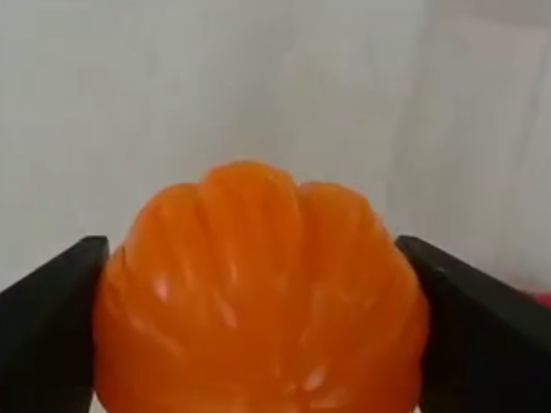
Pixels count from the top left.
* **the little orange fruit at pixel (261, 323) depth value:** 7.6cm.
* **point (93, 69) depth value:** 21.9cm.
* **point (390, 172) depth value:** 22.8cm.
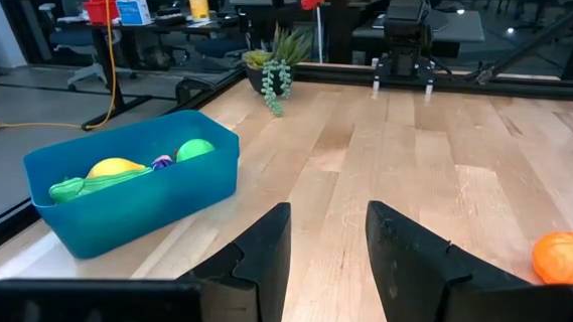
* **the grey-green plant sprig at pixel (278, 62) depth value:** 61.6cm.
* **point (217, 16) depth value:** 217.7cm.
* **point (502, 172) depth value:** 39.0cm.
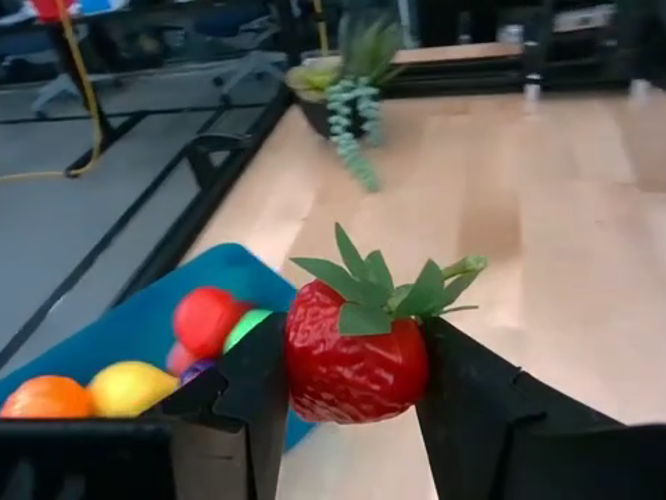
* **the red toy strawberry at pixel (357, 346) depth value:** 8.2cm.
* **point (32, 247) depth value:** 197.1cm.
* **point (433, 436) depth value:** 8.7cm.
